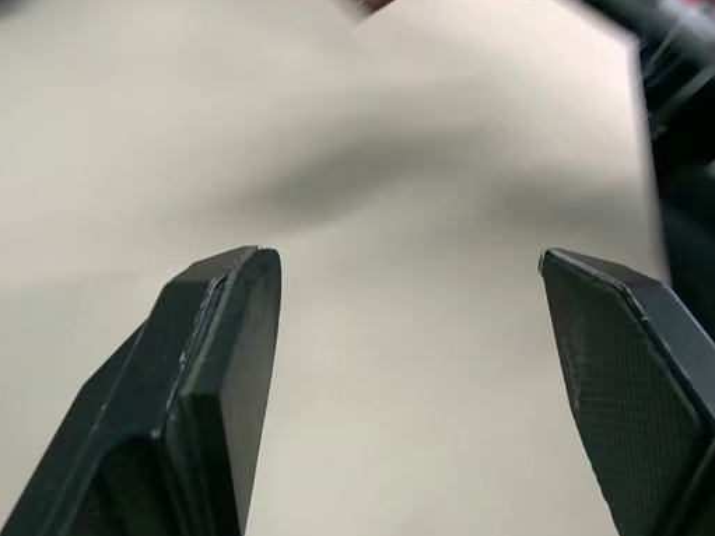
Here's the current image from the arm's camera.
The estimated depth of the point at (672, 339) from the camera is 62 mm.
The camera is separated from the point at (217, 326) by 65 mm.
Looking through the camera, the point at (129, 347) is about 62 mm away.
